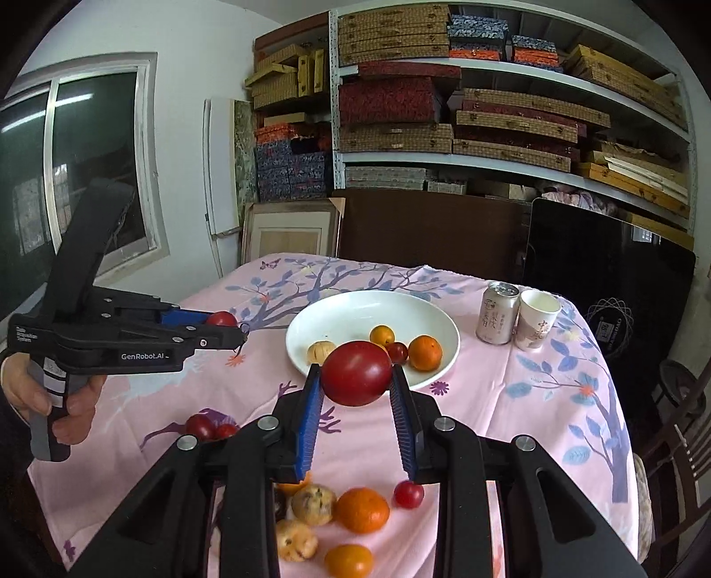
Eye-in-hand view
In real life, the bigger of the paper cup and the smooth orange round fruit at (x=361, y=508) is the paper cup.
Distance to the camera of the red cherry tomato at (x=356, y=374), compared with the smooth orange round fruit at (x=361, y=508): closer.
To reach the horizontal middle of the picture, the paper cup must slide left.
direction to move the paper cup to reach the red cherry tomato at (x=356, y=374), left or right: left
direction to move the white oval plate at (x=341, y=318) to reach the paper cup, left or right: right
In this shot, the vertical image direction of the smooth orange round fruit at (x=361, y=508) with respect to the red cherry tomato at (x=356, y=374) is down.
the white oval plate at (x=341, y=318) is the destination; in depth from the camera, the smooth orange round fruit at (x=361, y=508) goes farther
